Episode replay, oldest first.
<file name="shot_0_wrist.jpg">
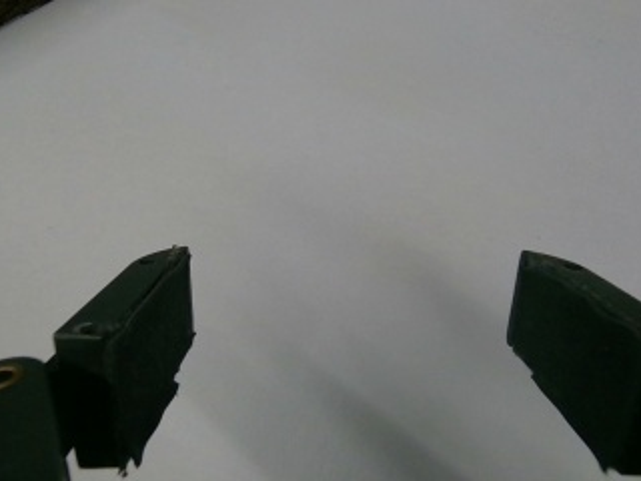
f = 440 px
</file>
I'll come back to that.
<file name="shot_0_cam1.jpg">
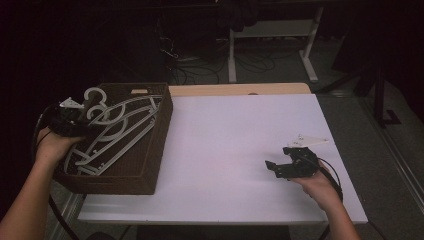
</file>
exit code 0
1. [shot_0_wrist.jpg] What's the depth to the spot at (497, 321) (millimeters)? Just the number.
169
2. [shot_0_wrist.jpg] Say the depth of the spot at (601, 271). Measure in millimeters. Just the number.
178
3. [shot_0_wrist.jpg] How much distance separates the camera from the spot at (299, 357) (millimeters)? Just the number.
165
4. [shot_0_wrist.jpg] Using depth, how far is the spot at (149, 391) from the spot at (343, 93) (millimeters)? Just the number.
211
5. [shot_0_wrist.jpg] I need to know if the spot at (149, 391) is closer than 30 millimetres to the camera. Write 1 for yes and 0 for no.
0
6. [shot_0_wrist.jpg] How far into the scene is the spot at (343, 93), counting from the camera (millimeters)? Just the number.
250
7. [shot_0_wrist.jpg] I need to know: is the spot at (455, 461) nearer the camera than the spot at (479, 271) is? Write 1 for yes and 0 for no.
1
